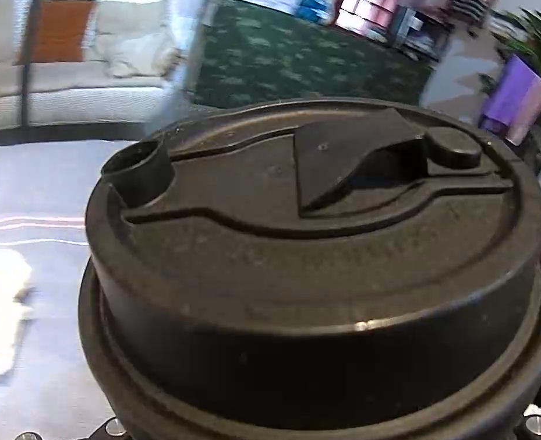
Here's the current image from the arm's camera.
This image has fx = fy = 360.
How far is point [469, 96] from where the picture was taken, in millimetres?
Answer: 2450 millimetres
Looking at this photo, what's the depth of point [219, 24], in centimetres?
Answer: 199.3 centimetres
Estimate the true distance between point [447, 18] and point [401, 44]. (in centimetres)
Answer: 57.1 centimetres
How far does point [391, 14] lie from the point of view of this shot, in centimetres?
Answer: 259.5 centimetres
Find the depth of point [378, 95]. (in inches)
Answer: 105.0 inches
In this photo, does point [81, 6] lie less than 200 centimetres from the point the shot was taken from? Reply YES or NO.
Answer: YES
